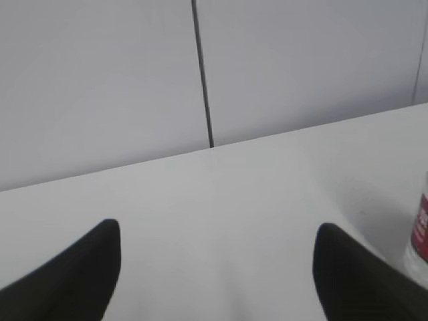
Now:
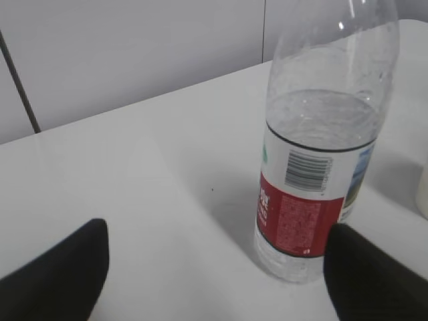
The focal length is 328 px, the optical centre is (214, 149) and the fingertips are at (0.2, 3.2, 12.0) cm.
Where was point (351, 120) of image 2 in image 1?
out of view
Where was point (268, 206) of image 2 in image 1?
[427, 224]
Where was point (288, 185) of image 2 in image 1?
out of view
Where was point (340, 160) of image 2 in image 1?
out of view
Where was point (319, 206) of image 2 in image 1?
out of view
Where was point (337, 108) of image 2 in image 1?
out of view
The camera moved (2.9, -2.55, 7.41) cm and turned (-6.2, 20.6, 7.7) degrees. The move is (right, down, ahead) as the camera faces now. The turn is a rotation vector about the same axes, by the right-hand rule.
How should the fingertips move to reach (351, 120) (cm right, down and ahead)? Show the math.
Match in image 1: out of view, so can't triangulate
Depth ≈ 16.6 cm
Right of the camera = (x - centre x) · depth / focal length = (351 - 214) · 16.6 / 328 = 6.9 cm
Down from the camera = (y - centre y) · depth / focal length = (120 - 149) · 16.6 / 328 = -1.5 cm
From the fingertips = (right, down, depth) - fingertips = (6.9, -1.5, 16.6) - (0.2, 3.2, 12.0) = (6.7, -4.7, 4.6) cm
If I closed now, would that point be between the fingertips? no
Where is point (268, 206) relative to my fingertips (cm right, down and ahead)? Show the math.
Match in image 1: (427, 224)
Lens distortion: small
Without the rotation = (427, 224) rotated by (6.2, -20.6, -7.7) degrees = (289, 162)
Shift in y = 162 - 206 = -44 px
Pixels from centre = 162 - 149 = 13 px
Depth = (focal length · move down - pixels from centre · move ahead) / shift = (328 · (-2.55) - 13 · 7.41) / (-44) = (-836.4 - 96.33) / (-44) = -932.73 / (-44) = 21.2 cm
Right of the camera = (x - centre x) · depth / focal length = (268 - 214) · 21.2 / 328 = 3.5 cm
Down from the camera = (y - centre y) · depth / focal length = (206 - 149) · 21.2 / 328 = 3.7 cm
From the fingertips = (right, down, depth) - fingertips = (3.5, 3.7, 21.2) - (0.2, 3.2, 12.0) = (3.3, 0.5, 9.2) cm
If I closed now, would that point be between the fingertips? no
